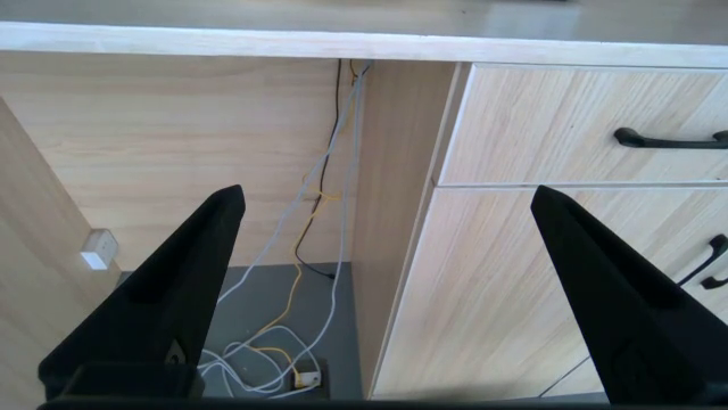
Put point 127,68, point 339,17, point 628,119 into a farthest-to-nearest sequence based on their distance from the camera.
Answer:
point 127,68 → point 628,119 → point 339,17

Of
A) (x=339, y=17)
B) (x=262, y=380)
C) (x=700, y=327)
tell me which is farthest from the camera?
(x=262, y=380)

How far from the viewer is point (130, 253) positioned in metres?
1.20

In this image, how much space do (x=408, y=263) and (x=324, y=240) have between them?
74.9 cm

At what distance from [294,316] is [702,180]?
3.441 feet

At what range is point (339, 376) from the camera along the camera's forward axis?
3.615 feet

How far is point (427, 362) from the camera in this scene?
0.71 metres

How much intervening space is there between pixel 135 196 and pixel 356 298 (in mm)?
686

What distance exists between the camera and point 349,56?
10.02 inches

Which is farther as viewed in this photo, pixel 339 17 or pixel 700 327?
pixel 339 17

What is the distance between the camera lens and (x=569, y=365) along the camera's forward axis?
2.538ft

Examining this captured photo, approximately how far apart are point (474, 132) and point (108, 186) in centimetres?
101.9

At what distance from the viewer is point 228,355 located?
3.652 ft

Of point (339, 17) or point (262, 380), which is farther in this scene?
point (262, 380)

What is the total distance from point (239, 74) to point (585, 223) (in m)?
0.82

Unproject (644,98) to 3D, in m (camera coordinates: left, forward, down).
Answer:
(-0.228, 0.292, -0.099)

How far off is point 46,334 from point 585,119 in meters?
1.18

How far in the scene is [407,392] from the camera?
0.83 meters

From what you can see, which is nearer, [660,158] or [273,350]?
[660,158]

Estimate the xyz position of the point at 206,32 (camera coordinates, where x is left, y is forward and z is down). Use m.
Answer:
(0.097, 0.229, -0.119)

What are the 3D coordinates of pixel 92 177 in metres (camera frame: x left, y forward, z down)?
(0.694, 0.954, -0.117)

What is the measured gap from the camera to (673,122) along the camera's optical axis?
1.027 ft

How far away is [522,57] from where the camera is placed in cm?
26.3
